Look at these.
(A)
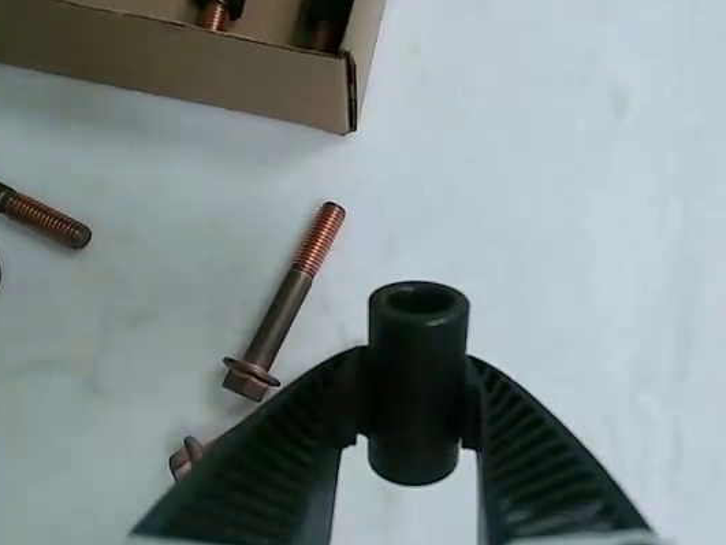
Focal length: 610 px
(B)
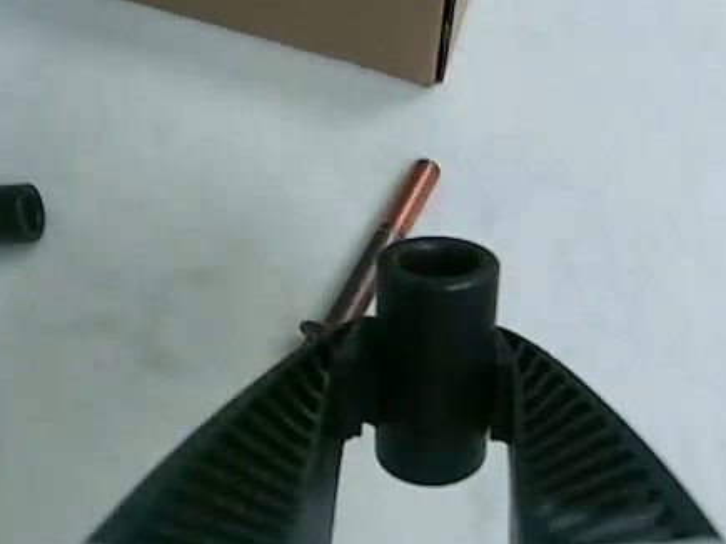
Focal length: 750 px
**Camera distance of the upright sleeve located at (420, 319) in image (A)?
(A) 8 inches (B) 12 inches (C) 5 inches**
C

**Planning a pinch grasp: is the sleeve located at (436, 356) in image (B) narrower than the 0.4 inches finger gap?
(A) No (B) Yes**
A

